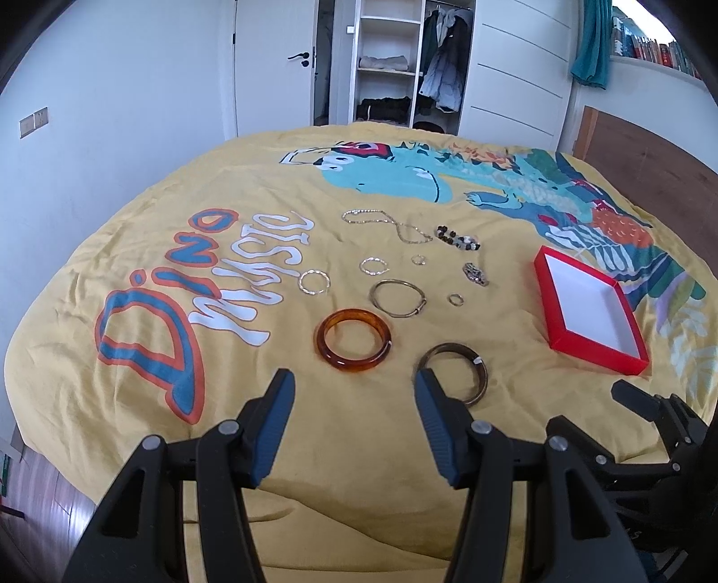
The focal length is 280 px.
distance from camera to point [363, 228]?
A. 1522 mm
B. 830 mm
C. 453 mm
C
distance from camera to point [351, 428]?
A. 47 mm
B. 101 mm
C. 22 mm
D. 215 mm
D
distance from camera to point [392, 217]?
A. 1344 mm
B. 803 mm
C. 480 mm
C
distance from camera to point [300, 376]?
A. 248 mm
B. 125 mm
A
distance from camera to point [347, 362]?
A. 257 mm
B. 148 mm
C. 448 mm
A
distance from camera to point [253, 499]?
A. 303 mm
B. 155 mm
B
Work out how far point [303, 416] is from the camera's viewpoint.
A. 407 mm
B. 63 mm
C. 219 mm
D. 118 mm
C
